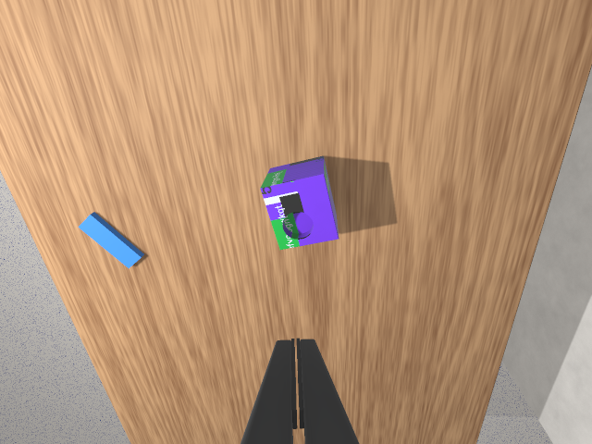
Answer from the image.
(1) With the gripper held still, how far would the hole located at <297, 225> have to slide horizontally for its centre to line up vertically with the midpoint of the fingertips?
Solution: About 1.4 centimeters
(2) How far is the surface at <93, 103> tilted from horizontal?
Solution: About 0 deg
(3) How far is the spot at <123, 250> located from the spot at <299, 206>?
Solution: About 22.3 centimeters
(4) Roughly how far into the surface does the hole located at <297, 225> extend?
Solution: About 1.1 centimeters
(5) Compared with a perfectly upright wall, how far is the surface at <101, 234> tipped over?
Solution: About 90 deg
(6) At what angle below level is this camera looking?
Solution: About 64 deg
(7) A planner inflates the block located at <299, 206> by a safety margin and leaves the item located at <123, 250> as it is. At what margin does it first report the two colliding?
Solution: About 17.2 centimeters
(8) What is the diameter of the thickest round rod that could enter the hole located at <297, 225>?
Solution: About 2.7 centimeters
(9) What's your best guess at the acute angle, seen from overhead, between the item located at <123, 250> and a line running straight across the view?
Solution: About 49 deg
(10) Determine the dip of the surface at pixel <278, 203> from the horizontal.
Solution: About 0 deg
